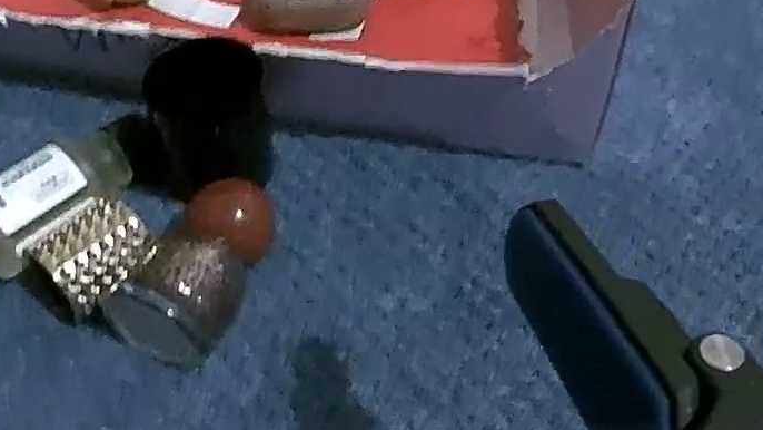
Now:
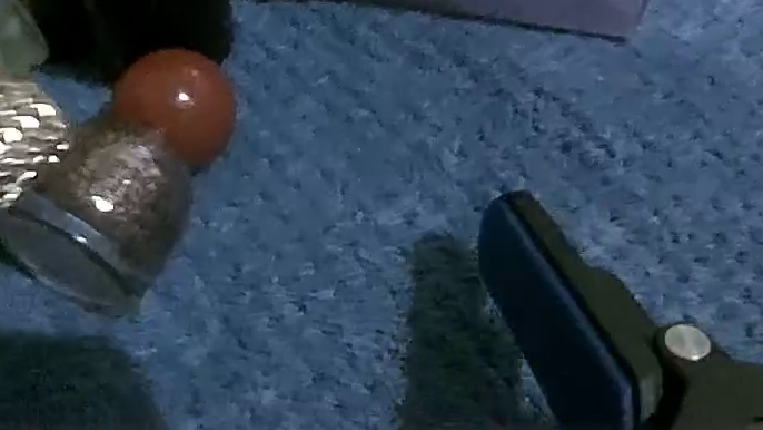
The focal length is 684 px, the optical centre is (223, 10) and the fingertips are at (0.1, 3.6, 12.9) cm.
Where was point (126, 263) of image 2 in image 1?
[201, 331]
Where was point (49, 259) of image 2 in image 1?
[140, 328]
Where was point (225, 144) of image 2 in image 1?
[268, 247]
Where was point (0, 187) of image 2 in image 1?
[102, 279]
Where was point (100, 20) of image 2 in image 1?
[175, 154]
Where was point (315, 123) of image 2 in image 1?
[334, 232]
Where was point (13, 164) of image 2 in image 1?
[111, 262]
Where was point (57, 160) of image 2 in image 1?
[149, 259]
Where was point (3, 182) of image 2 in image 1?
[104, 275]
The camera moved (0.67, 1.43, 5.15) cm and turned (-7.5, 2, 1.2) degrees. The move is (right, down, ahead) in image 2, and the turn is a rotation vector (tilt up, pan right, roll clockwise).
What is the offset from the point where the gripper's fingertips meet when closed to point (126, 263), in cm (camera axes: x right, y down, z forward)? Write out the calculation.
Match in image 1: (201, 331)
Lens distortion: large, but it mostly cancels out here
Corrected for the turn = (201, 331) rotated by (7.5, -2, -1.2) degrees = (184, 229)
Disparity in x = 184 - 126 = 58 px
Pixels from centre = 184 - 223 = -39 px
Depth = (focal length * move right - pixels from centre * move ahead) / disparity = (684 * 0.67 - (-39) * 5.15) / 58 = (458.28 - (-200.85)) / 58 = 659.13 / 58 = 11.4 cm
Right of the camera: about -1.7 cm
Down from the camera: about 4.5 cm
From the fingertips = (right, down, depth) - fingertips = (-1.7, 4.5, 11.4) - (0.1, 3.6, 12.9) = (-1.8, 0.9, -1.5) cm
Is that point where the fingertips would close? yes
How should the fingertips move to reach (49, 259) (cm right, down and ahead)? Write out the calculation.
Match in image 1: (140, 328)
Lens distortion: large, but it mostly cancels out here
Corrected for the turn = (140, 328) rotated by (7.5, -2, -1.2) degrees = (126, 228)
Disparity in x = 126 - 49 = 77 px
Pixels from centre = 126 - 223 = -97 px
Depth = (focal length * move right - pixels from centre * move ahead) / disparity = (684 * 0.67 - (-97) * 5.15) / 77 = (458.28 - (-499.55)) / 77 = 957.83 / 77 = 12.4 cm
Right of the camera: about -3.4 cm
Down from the camera: about 4.8 cm
From the fingertips = (right, down, depth) - fingertips = (-3.4, 4.8, 12.4) - (0.1, 3.6, 12.9) = (-3.5, 1.2, -0.5) cm
Is that point where the fingertips would close? maybe
